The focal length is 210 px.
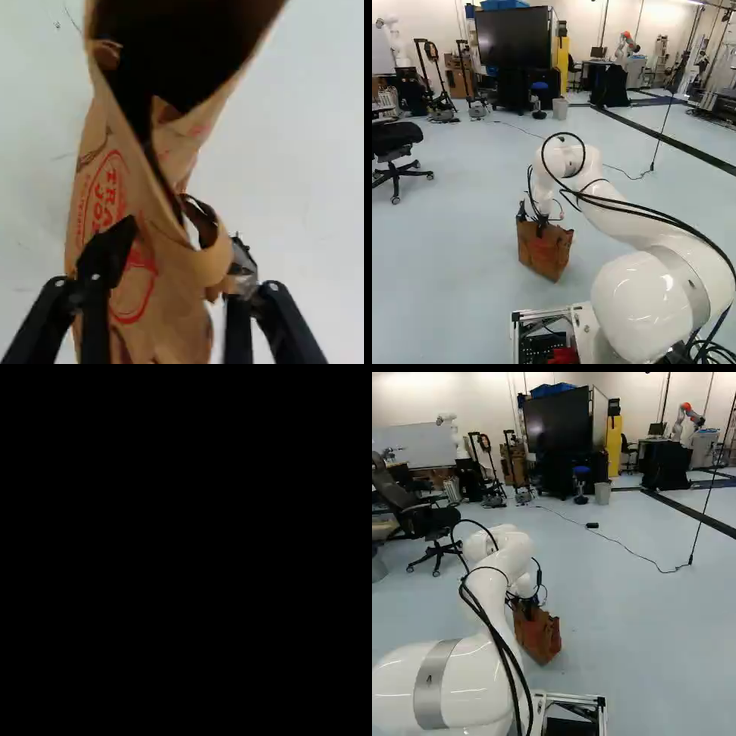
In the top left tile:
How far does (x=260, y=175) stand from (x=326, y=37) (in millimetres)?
269

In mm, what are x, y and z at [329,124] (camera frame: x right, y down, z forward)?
(296, -115, 448)

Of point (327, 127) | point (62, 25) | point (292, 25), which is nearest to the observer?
point (62, 25)

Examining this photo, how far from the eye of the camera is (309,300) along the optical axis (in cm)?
57.2

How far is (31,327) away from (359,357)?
1.030 meters

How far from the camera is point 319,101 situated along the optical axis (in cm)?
43.0

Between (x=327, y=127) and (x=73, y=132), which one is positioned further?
(x=327, y=127)

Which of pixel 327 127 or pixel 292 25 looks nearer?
pixel 292 25

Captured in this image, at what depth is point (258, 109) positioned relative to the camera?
40.8cm

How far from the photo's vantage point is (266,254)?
1.653 ft

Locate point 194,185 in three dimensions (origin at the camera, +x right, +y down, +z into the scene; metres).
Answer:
(0.024, 0.008, 0.422)

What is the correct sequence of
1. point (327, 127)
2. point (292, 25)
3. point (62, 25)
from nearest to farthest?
1. point (62, 25)
2. point (292, 25)
3. point (327, 127)

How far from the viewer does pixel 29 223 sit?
37.3cm

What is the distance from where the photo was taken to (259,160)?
0.437m

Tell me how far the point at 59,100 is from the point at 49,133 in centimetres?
5.8

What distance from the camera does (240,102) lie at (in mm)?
397

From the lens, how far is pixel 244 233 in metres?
0.478

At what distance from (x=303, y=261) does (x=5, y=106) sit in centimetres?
69.8

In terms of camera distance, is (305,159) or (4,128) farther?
(305,159)

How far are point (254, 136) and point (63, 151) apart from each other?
1.168 ft

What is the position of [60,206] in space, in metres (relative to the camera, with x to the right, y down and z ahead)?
(-0.228, 0.045, 0.375)

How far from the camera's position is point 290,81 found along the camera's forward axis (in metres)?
0.407

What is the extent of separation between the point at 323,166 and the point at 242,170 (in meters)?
0.183
